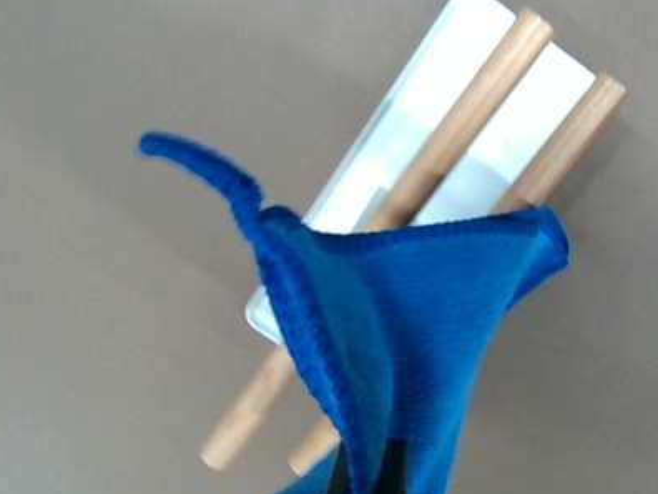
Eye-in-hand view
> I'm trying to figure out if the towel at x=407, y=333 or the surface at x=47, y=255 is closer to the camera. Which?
It's the towel at x=407, y=333.
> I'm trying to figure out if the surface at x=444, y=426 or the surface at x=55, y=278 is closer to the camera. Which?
It's the surface at x=444, y=426.
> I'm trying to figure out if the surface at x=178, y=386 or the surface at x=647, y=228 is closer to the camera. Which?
It's the surface at x=647, y=228.
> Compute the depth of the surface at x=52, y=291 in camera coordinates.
Depth: 44.6 cm.
